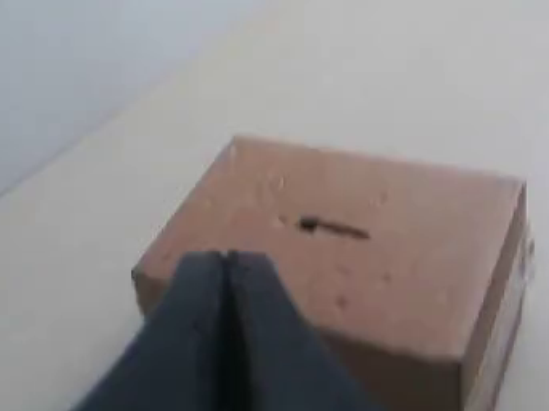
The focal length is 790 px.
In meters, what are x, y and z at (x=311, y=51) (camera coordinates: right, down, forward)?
(0.038, -0.157, 0.801)

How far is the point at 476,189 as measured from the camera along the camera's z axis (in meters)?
0.458

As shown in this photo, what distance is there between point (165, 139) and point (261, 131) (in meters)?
0.095

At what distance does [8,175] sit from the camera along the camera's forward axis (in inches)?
28.67

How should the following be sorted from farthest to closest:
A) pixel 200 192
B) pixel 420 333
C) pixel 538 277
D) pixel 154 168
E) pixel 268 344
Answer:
pixel 154 168 → pixel 538 277 → pixel 200 192 → pixel 420 333 → pixel 268 344

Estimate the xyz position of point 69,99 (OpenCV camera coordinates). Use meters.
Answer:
(-0.198, -0.101, 0.745)

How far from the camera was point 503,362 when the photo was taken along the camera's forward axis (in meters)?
0.482

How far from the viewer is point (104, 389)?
81 millimetres

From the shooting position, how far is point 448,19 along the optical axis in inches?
31.17

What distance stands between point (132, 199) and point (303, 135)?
16.1 centimetres

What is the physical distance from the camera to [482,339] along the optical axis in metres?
0.413

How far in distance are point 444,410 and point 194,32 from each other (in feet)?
1.780

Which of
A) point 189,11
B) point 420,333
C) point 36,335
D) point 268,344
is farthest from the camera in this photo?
point 189,11

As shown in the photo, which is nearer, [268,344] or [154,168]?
[268,344]

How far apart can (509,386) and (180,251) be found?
208 millimetres

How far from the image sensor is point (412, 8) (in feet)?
2.696

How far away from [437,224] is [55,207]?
15.05 inches

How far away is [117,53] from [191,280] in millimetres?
696

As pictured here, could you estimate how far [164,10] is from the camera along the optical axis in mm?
789

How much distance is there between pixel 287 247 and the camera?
45.5cm

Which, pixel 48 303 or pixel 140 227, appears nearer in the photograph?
pixel 48 303

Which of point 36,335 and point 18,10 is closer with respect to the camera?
point 36,335

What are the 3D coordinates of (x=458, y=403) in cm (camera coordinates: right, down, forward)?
(8.5, 9.1, 39.4)
